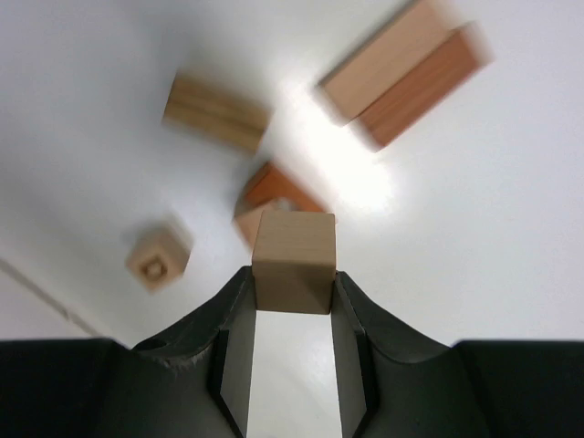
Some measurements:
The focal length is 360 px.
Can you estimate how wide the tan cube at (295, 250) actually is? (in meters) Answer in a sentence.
The real-world width of the tan cube at (295, 250) is close to 0.03 m.
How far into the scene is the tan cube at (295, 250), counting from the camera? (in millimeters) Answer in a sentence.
The camera is separated from the tan cube at (295, 250) by 129 mm.
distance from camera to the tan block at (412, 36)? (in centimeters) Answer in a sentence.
Seen from the camera, the tan block at (412, 36) lies at a depth of 21 cm.
